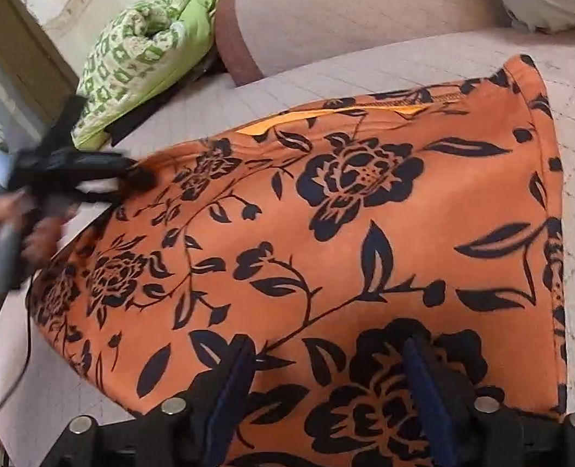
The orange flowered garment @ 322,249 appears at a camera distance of 15.3 centimetres.
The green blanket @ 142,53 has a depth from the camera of 45.1 centimetres.
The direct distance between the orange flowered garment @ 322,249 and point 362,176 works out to 4.6 centimetres.
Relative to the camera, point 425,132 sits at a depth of 16.8 centimetres.
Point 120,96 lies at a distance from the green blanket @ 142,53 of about 13.3 centimetres.
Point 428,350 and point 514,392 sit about 3.2 centimetres from each other.
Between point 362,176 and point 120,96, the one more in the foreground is point 362,176.
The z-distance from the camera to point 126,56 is 45.4 centimetres.
